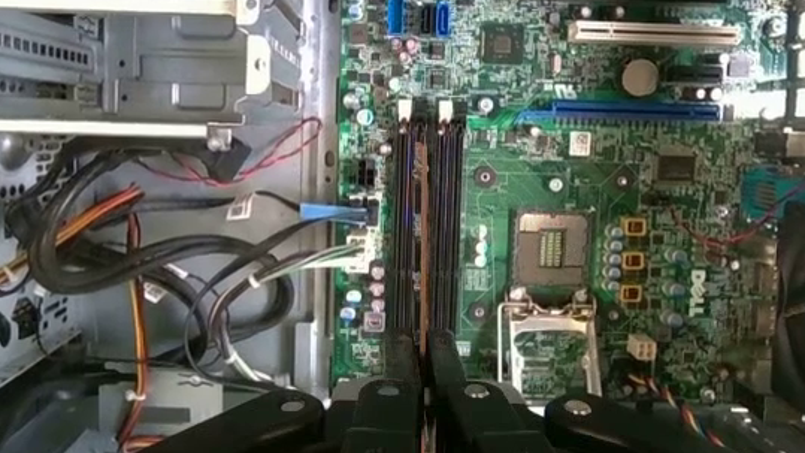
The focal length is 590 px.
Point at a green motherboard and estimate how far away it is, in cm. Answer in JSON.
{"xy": [577, 96], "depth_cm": 31.8}
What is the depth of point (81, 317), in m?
0.34
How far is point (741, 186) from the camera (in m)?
0.32
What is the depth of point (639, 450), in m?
0.09
